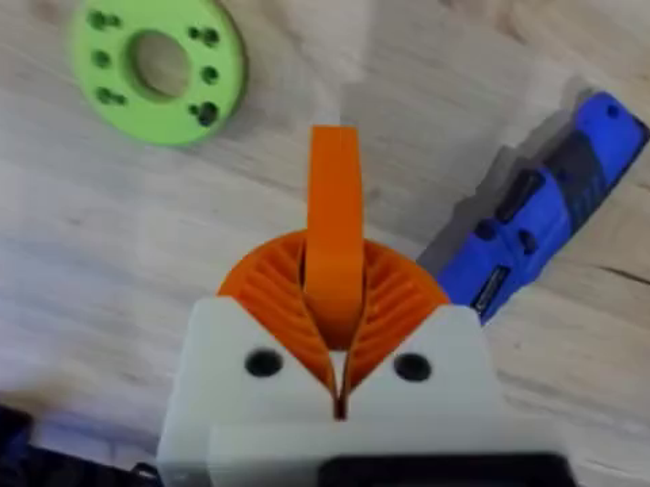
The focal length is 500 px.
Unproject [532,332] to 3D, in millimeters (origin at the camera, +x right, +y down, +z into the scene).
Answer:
(159, 68, 381)

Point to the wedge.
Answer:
(335, 222)

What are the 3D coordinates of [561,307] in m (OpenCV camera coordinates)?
(0.176, 0.048, 0.370)

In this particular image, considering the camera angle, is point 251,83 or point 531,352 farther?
point 531,352

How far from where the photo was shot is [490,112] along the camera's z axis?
0.301 m

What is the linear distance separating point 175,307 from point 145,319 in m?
0.026

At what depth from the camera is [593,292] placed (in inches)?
14.35

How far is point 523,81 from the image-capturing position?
11.51 inches

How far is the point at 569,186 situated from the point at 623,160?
3.1 cm

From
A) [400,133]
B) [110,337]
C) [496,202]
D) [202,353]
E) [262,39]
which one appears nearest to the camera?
[202,353]

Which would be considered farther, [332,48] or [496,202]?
[496,202]

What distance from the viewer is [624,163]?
27.9 cm

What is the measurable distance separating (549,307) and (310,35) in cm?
25.8

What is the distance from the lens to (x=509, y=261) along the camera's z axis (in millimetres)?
303

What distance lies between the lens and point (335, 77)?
0.951 feet

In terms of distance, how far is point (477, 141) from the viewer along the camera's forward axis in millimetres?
310

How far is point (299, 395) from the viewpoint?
0.108m

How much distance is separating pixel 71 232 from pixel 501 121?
29.2cm
